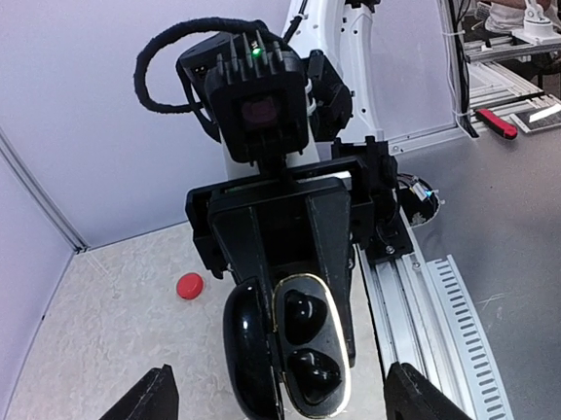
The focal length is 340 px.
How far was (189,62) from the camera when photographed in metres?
0.214

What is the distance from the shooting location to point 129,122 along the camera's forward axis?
66.3 centimetres

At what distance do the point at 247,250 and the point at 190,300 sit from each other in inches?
17.22

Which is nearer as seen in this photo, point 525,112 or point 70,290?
point 525,112

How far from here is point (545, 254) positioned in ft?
1.232

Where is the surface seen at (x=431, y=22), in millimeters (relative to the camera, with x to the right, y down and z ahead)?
(286, -354, 541)

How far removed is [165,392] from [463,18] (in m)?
0.688

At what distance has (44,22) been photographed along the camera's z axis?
50.7cm

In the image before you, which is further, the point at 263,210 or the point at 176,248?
the point at 176,248

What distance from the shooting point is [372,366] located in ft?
1.206

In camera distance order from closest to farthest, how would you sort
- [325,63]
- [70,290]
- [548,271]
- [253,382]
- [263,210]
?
[253,382] → [263,210] → [325,63] → [548,271] → [70,290]

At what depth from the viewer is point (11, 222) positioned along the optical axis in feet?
2.142

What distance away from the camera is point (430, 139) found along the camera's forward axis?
657mm

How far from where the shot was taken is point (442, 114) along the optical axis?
2.164ft

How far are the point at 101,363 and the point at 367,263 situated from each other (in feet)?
1.539

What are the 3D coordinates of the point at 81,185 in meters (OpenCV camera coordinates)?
(-0.493, -0.063, 0.755)

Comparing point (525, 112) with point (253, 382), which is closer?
point (253, 382)

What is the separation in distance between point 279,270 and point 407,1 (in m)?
0.582

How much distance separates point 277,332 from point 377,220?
42.2 centimetres

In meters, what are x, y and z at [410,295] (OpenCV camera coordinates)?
(0.170, 0.111, 0.419)

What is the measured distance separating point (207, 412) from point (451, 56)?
723mm

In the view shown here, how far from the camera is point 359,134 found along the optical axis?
17.09 inches

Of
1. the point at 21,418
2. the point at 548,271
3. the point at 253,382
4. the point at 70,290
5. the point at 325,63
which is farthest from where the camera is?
the point at 70,290
